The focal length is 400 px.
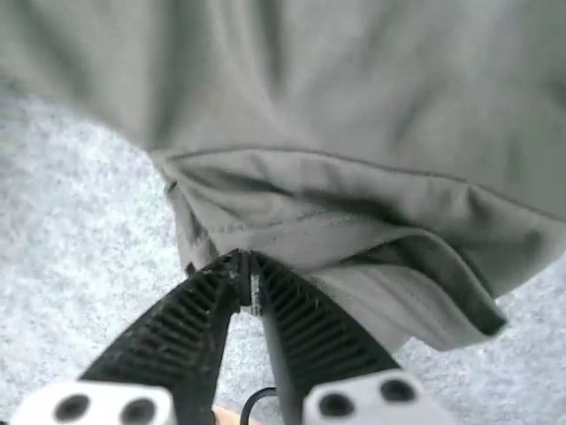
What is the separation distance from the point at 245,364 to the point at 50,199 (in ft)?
0.34

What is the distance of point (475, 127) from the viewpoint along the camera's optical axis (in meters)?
0.12

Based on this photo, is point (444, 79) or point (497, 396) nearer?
point (444, 79)

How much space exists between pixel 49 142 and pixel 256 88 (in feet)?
0.25

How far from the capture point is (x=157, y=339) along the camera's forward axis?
9.2 centimetres

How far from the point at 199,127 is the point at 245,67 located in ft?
0.08

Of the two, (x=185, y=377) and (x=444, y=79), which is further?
(x=444, y=79)

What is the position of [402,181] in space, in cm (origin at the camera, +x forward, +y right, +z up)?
(12.8, 4.0, 0.8)

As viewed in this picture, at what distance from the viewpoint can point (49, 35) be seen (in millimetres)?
118

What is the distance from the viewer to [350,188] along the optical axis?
5.12 inches

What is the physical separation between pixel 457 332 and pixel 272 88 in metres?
0.11

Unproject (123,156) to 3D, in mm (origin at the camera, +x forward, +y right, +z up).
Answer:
(139, -53, 18)

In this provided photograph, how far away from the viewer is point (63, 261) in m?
0.16

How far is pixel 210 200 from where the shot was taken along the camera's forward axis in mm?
135

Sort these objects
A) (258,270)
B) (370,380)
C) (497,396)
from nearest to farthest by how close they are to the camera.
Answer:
1. (370,380)
2. (258,270)
3. (497,396)

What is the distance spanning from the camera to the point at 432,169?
5.02 inches

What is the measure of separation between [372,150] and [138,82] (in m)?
0.07

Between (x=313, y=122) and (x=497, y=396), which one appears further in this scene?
(x=497, y=396)

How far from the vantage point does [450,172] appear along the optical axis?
127 millimetres

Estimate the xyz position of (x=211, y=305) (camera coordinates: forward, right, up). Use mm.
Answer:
(103, -17, -25)

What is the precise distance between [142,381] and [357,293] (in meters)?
0.08

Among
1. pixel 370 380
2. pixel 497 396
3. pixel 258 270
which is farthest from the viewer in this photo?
pixel 497 396

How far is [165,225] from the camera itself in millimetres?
150
